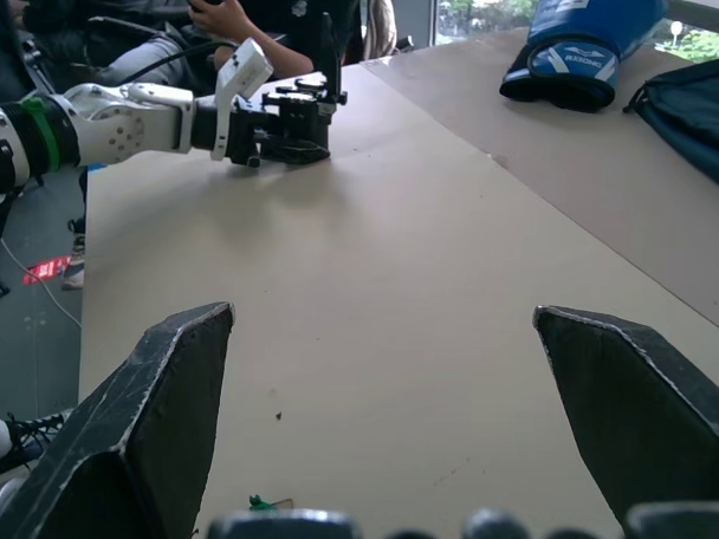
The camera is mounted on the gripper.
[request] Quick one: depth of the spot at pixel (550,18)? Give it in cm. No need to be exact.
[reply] It's roughly 60 cm from the lens.
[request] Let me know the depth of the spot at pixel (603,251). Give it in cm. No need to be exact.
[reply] That's 36 cm.
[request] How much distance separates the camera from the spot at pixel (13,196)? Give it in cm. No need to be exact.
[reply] Depth: 39 cm.
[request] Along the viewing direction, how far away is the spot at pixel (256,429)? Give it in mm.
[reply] Looks like 270 mm.
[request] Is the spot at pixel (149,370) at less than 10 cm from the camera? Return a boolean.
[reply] True
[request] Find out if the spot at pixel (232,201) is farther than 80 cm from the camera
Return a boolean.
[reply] False
